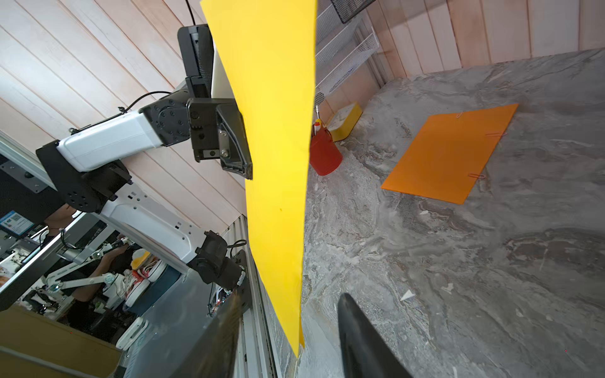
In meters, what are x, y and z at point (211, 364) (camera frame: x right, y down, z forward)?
(-0.023, 0.049, 0.062)

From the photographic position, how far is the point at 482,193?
1.019 ft

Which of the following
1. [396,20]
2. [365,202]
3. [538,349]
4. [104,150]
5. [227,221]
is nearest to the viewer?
[538,349]

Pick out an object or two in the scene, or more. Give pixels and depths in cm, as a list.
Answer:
- yellow box [343,120]: 70.6 cm
- orange document [448,153]: 39.5 cm

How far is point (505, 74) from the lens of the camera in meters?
0.426

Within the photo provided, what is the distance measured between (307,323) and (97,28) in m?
0.848

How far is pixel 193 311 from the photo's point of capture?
61.9 cm

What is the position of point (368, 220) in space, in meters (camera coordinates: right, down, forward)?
(0.155, 0.064, 0.417)

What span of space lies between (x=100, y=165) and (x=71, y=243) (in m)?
0.651

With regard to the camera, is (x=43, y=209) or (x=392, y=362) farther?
(x=43, y=209)

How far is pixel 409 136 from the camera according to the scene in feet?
1.642

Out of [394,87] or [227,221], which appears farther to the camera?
[227,221]

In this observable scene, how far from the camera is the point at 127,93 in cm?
62.8

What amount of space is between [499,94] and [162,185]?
0.942 meters

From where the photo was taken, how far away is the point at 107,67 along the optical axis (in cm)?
59.8

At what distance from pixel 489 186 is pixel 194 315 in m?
0.724

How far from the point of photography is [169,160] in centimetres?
73.5

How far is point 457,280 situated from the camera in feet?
0.864
